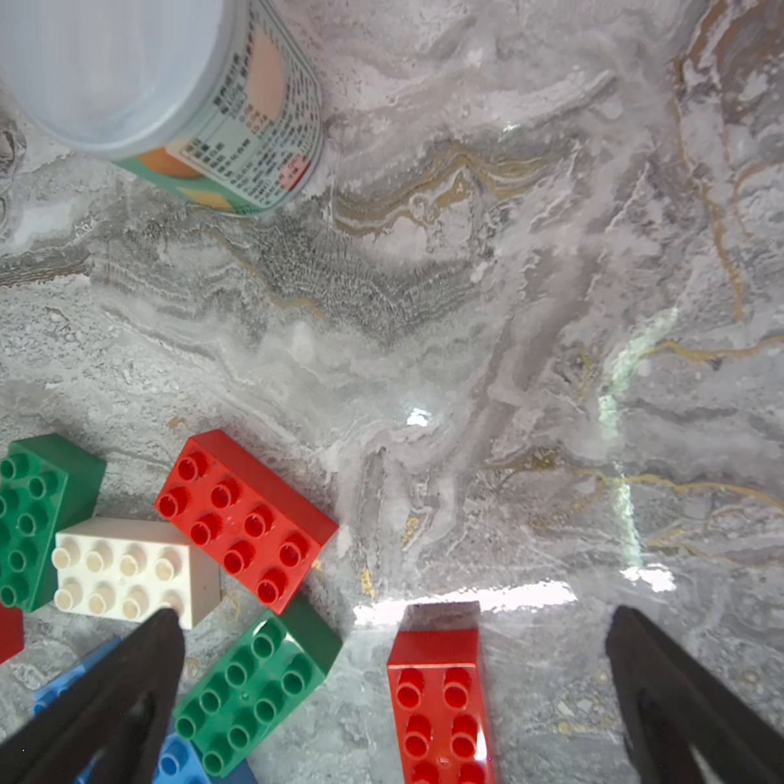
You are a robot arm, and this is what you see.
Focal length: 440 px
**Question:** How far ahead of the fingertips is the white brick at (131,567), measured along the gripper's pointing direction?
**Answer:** 6.0 cm

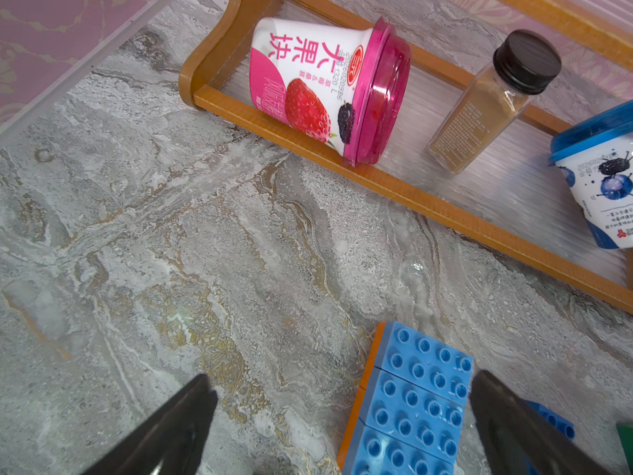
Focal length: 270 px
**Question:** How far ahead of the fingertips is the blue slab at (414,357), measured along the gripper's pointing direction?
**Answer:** 6.6 cm

